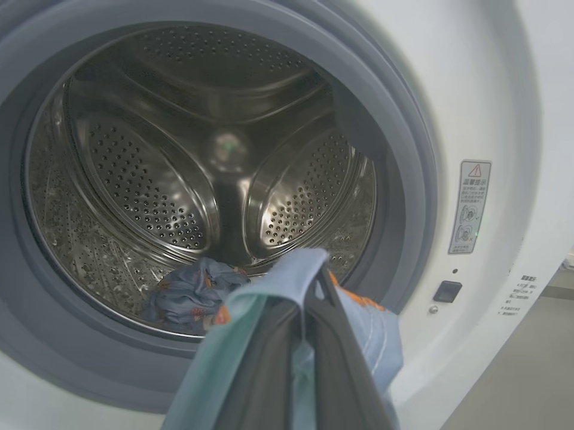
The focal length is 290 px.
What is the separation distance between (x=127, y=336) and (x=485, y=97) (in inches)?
14.70

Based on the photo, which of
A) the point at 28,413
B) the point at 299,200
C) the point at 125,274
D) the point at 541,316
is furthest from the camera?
the point at 541,316

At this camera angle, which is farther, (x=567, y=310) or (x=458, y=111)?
(x=567, y=310)

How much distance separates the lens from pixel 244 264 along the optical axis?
637 millimetres

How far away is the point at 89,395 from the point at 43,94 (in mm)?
231

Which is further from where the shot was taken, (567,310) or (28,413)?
(567,310)

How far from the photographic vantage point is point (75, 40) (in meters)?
0.137

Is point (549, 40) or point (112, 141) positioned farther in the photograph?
point (112, 141)

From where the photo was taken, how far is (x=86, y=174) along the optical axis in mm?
526

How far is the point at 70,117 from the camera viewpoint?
19.07 inches

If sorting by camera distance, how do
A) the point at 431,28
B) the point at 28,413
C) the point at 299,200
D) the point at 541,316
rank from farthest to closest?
1. the point at 541,316
2. the point at 299,200
3. the point at 28,413
4. the point at 431,28

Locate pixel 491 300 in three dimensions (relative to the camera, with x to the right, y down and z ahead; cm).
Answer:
(18.9, 7.9, 25.1)

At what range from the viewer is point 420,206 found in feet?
0.696

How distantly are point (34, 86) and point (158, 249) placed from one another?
0.448 metres

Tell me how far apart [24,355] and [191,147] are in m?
0.380

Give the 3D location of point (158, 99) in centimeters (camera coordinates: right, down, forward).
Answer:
(-20.3, -18.3, 48.4)

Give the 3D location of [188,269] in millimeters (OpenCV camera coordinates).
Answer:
(-154, 86, 467)

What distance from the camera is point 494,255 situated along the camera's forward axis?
24.1cm

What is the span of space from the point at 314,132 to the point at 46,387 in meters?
0.492

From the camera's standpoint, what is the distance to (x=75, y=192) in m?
0.500

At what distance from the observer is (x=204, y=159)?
1.749 ft

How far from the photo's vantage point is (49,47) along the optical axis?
13.9 cm

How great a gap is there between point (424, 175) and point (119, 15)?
192 millimetres
